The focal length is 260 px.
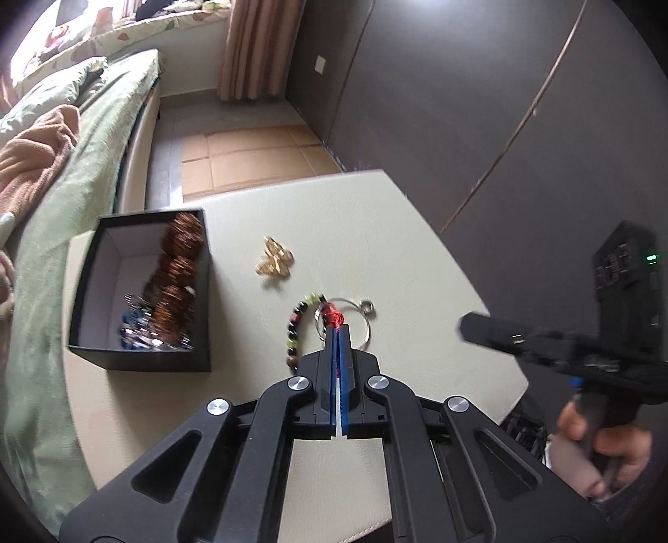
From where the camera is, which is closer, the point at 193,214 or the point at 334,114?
the point at 193,214

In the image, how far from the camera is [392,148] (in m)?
0.81

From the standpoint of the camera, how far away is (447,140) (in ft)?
2.00

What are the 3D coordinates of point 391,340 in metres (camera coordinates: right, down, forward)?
(0.053, 0.067, 0.226)

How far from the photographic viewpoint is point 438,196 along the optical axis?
2.298ft

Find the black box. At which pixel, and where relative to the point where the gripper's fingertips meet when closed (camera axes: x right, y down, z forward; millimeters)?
[137, 360], offset (-131, 28, -4)

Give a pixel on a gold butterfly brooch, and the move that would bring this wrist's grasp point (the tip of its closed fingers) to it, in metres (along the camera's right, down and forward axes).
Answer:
(273,261), offset (-0.056, -0.040, 0.105)

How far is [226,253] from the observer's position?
233 mm

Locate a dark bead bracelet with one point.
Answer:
[293,330]

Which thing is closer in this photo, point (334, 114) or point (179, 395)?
point (179, 395)

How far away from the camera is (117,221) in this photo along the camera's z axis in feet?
0.52

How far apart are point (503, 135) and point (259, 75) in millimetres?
1380

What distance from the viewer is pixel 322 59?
0.98 m

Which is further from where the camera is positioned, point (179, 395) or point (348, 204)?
point (348, 204)

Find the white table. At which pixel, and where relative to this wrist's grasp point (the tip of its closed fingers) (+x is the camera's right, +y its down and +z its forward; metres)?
(375, 226), offset (0.050, -0.084, 0.169)

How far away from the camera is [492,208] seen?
55.4cm

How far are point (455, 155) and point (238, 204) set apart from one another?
606 millimetres

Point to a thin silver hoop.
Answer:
(368, 330)

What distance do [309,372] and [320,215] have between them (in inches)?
8.76

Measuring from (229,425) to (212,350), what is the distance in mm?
140

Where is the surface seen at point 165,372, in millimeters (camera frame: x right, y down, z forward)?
(-132, 82, 156)

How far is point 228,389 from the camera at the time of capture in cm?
16.9

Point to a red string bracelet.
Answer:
(332, 318)
